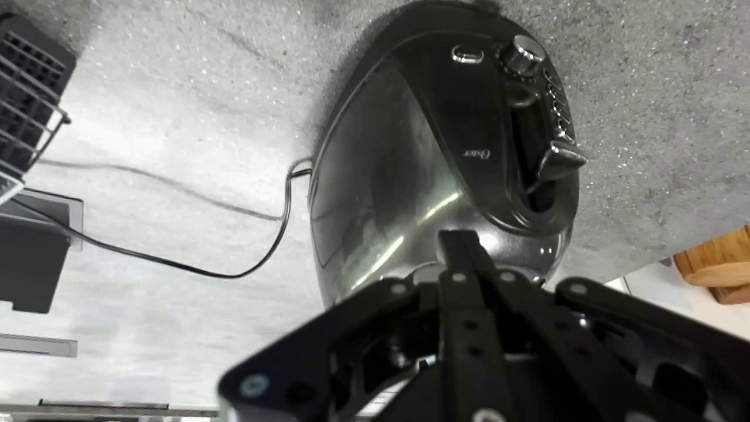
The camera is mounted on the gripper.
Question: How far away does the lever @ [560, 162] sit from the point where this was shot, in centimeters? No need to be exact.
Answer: Approximately 25 cm.

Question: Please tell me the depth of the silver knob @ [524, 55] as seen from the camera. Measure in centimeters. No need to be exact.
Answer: Approximately 27 cm.

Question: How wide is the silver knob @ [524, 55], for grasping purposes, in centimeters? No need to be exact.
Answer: Approximately 2 cm.

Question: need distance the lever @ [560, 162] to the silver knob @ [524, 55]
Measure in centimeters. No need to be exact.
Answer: Approximately 7 cm.

